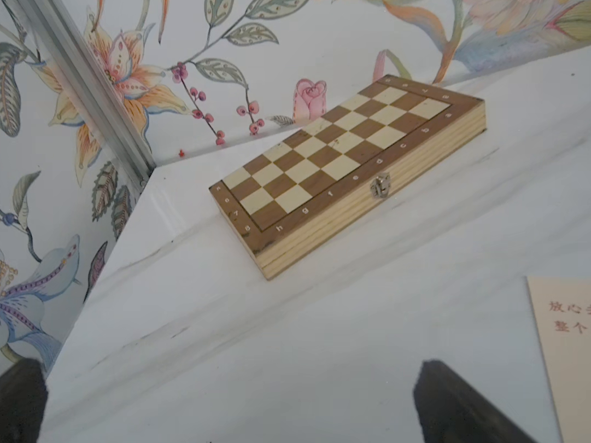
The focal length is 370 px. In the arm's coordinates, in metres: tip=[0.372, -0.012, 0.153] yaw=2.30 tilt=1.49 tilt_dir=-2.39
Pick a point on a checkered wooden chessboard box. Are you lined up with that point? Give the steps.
Checkered wooden chessboard box: pixel (346, 163)
Spot straight below the gripper: below the image
Offset right in the image ≈ 0.064 m
Offset up in the image ≈ 0.230 m
Image right, in the arm's axes = (cos(yaw), sin(yaw)) = (cos(2.30), sin(2.30)) = (-0.666, 0.746)
Image up, in the arm's axes = (-sin(yaw), cos(yaw)) = (-0.746, -0.666)
Move = offset right × image right + offset up × image up = 0.064 × (-0.666, 0.746) + 0.230 × (-0.746, -0.666) = (-0.214, -0.105) m
New position = tip + move = (0.372, -0.012) + (-0.214, -0.105) = (0.158, -0.117) m
Distance to move = √((-0.214)² + (-0.105)²) = 0.238 m
Lined up (within 0.02 m)? 0.238 ≥ 0.02, so no
